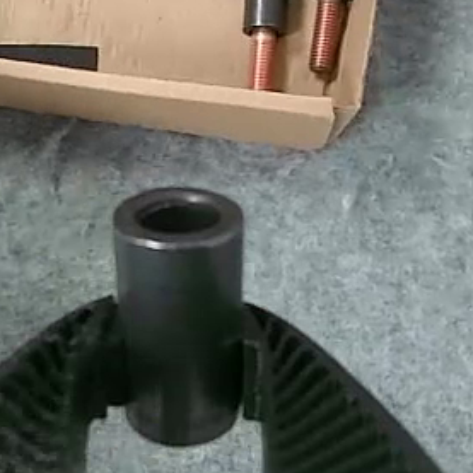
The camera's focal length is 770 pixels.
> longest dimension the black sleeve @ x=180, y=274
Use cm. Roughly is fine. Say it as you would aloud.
Four centimetres
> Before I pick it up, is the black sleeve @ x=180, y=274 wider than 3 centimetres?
No
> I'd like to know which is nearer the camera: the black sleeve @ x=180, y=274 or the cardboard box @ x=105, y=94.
The black sleeve
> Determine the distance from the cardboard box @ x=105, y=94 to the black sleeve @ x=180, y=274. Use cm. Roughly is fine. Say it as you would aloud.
Sixteen centimetres
